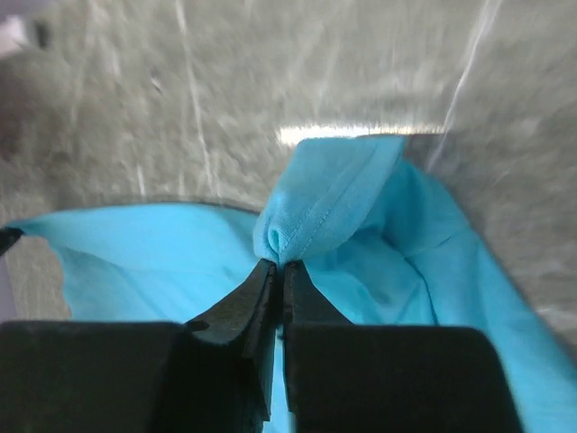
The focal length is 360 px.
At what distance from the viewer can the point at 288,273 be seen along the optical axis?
0.11m

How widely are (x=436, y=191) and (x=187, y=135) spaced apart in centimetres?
20.4

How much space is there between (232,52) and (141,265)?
0.23m

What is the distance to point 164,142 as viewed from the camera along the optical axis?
0.31 metres

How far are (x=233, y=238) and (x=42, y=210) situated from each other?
0.38m

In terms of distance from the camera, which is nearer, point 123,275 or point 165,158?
point 165,158

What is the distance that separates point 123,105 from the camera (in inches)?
13.24

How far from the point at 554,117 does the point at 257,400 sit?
0.17m

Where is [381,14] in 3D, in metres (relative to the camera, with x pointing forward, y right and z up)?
(0.188, 0.046, 0.107)

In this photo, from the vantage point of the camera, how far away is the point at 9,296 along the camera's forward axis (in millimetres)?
659

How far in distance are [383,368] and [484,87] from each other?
17.7 centimetres

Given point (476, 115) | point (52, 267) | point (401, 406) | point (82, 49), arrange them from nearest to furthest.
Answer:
point (401, 406) → point (476, 115) → point (82, 49) → point (52, 267)

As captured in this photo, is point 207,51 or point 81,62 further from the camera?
point 81,62

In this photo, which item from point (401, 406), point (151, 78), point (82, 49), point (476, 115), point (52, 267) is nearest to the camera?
point (401, 406)

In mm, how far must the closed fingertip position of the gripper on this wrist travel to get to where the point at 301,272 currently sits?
36

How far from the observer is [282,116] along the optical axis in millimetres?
237

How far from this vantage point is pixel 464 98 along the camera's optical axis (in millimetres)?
174

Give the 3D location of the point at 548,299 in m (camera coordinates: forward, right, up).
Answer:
(0.172, 0.124, -0.041)

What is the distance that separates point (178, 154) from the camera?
1.001 feet

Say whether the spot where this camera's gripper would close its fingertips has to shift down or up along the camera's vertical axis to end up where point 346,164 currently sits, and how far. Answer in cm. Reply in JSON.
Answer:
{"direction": "up", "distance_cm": 4.2}

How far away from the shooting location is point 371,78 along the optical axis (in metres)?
0.20

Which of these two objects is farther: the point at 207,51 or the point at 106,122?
the point at 106,122

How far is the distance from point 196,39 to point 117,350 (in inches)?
11.08

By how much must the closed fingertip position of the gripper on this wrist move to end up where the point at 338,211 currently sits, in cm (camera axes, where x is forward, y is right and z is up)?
(0.4, 2.4, 2.0)

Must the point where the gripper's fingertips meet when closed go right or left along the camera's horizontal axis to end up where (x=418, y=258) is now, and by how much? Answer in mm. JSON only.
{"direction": "right", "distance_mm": 73}

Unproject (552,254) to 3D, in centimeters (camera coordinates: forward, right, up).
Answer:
(16.7, 12.2, -1.9)

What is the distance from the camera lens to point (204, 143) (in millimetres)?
285
